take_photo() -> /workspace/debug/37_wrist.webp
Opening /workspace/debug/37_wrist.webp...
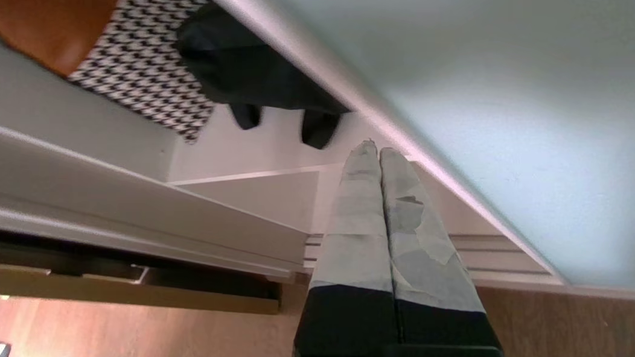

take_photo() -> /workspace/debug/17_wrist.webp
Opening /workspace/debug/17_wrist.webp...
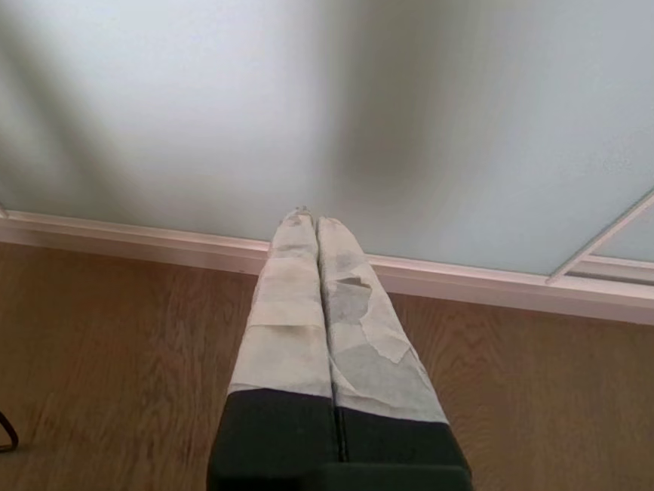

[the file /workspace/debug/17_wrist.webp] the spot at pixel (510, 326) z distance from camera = 813 mm
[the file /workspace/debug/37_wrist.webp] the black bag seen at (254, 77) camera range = 541 mm
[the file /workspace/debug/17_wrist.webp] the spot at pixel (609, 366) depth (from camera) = 803 mm
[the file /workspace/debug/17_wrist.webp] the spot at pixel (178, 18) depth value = 390 mm
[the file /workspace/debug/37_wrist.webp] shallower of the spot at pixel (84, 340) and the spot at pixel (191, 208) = The spot at pixel (191, 208)
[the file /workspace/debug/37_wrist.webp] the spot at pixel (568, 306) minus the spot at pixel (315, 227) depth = -335 mm
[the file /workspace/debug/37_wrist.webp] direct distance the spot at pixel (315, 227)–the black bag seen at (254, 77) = 604 mm
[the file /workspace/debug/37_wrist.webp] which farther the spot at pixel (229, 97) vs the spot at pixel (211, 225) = The spot at pixel (211, 225)
